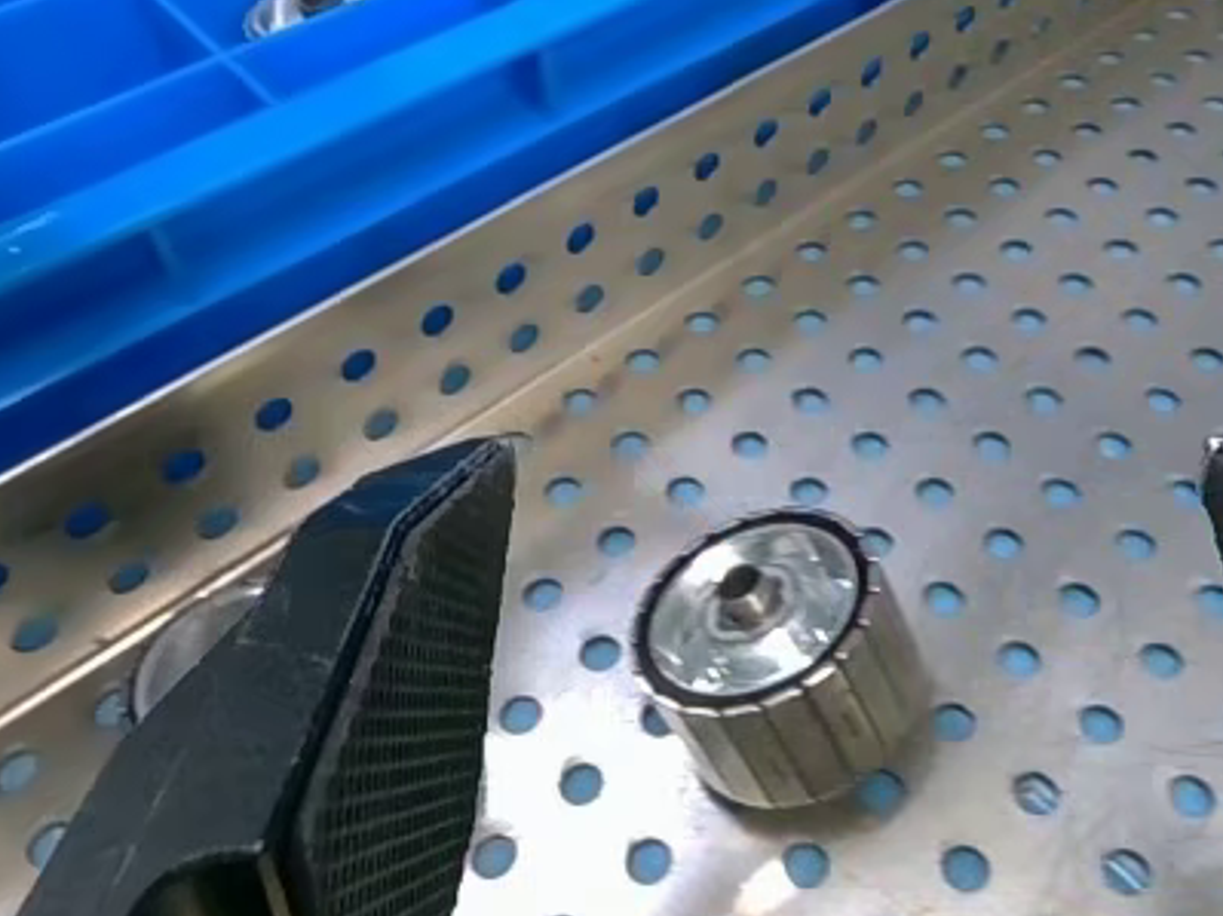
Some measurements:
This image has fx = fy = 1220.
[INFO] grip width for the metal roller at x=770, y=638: 3.2 cm
